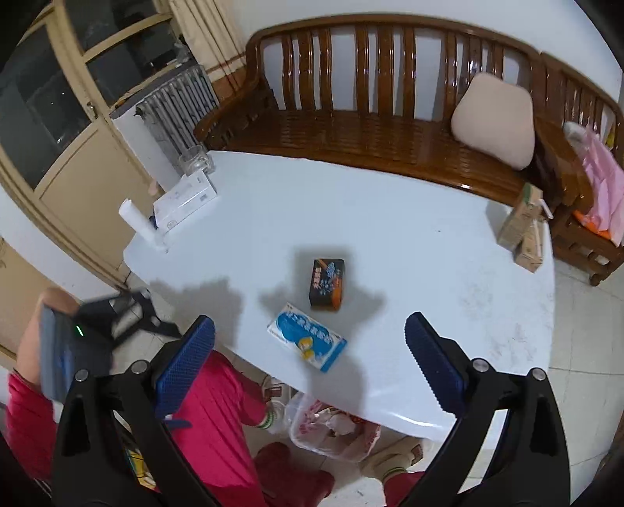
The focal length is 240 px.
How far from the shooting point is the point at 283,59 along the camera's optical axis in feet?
3.65

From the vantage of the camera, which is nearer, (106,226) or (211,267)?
(211,267)

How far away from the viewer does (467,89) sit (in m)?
0.73

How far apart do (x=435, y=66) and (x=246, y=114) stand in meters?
1.16

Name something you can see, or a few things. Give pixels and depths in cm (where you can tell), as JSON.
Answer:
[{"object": "white table", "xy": [410, 242], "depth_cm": 41.9}, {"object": "small black-and-orange box", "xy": [328, 284], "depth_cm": 38.1}, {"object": "beige cushion", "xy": [493, 119], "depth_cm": 68.3}, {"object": "white plastic trash bag", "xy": [332, 427], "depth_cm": 61.5}, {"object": "glass jar", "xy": [195, 160]}, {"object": "blue-and-white carton", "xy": [307, 336], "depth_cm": 36.5}]

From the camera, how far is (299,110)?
132.8cm

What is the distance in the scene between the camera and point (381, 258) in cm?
41.4

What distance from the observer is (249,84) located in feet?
3.79

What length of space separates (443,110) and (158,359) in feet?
4.39

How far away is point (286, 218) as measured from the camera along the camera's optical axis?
512 millimetres

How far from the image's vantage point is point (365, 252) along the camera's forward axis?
42.9 centimetres

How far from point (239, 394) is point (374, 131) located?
1183 millimetres

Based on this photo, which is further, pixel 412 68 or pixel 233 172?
pixel 412 68

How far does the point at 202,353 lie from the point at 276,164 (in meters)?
0.61

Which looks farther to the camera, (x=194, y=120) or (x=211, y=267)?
(x=194, y=120)

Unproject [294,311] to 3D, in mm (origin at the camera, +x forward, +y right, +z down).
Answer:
(395, -31, 103)

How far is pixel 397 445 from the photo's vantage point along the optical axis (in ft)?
1.88

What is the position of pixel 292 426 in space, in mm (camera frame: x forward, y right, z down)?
(527, -54, 483)
